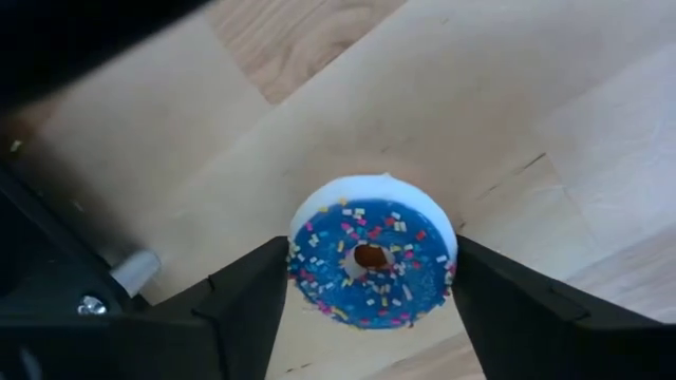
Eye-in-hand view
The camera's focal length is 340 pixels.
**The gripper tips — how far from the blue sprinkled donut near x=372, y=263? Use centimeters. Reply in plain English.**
My estimate: 0.7 cm.

